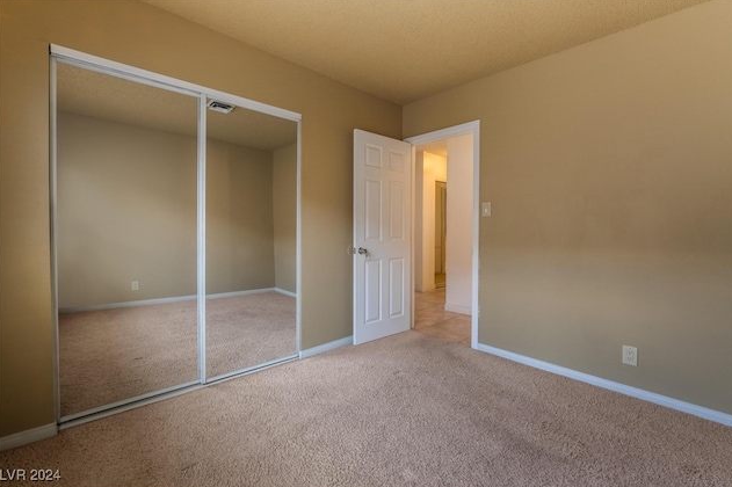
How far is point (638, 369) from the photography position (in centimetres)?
228

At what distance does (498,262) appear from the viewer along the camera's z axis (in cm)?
301

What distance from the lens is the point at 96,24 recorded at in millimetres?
1914

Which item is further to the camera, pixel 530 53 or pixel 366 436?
pixel 530 53

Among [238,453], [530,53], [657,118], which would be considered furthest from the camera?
[530,53]

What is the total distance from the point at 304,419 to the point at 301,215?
1646mm

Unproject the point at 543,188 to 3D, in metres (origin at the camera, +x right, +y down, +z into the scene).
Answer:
(1.49, -0.46, 2.72)

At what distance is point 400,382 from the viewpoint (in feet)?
8.12

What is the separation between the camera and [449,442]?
69.6 inches

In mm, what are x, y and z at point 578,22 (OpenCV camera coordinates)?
(1449, -1509, 2210)

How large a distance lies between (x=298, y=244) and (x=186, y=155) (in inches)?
44.8

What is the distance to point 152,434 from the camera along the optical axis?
6.03 ft

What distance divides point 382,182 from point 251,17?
5.87 ft

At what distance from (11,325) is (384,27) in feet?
9.30

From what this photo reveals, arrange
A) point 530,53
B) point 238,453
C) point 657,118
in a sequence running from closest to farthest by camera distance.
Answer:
point 238,453 < point 657,118 < point 530,53

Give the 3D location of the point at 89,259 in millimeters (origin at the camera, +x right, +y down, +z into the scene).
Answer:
(-1862, 105, 2198)

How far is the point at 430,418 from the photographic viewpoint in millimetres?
2001

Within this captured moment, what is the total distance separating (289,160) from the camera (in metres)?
3.02

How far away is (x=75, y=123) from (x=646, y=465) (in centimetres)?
370

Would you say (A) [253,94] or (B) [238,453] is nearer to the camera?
(B) [238,453]

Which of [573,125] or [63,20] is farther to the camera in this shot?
[573,125]

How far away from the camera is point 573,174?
8.38ft

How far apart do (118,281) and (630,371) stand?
3827 mm
